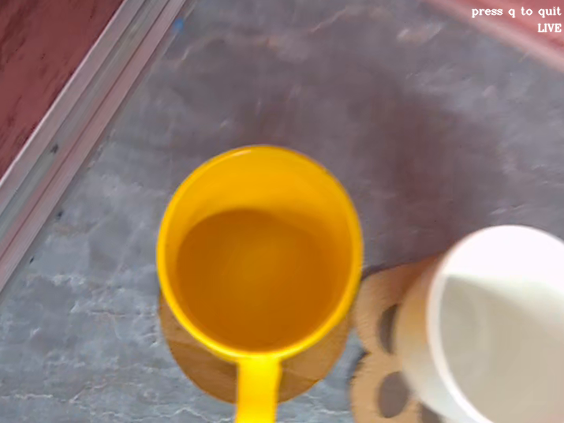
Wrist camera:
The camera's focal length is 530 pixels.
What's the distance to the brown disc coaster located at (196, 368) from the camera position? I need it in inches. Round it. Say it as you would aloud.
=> Twelve inches.
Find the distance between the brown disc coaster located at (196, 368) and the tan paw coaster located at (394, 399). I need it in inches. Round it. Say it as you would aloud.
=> Four inches.
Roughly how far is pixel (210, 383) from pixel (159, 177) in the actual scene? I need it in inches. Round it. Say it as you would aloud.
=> Five inches.
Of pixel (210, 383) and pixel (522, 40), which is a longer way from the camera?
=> Pixel (522, 40).
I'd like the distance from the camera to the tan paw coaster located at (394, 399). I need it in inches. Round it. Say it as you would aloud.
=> Twelve inches.
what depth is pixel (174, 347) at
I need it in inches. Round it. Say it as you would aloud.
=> Twelve inches.
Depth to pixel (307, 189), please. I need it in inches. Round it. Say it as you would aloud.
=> Nine inches.
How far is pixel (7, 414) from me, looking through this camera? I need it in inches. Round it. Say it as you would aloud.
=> Twelve inches.
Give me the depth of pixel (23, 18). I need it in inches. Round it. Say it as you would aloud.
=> Thirteen inches.
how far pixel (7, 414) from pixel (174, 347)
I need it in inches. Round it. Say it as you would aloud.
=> Three inches.
